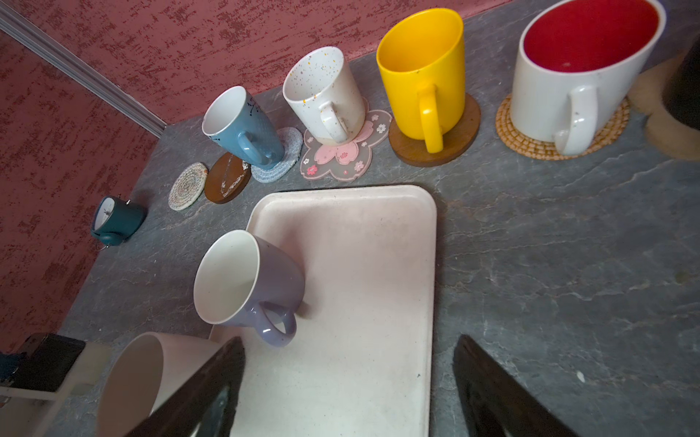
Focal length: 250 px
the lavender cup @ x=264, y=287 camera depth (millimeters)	233
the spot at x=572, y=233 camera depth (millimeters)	215
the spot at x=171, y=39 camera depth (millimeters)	507
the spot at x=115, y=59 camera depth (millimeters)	572
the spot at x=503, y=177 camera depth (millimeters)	258
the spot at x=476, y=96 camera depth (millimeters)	312
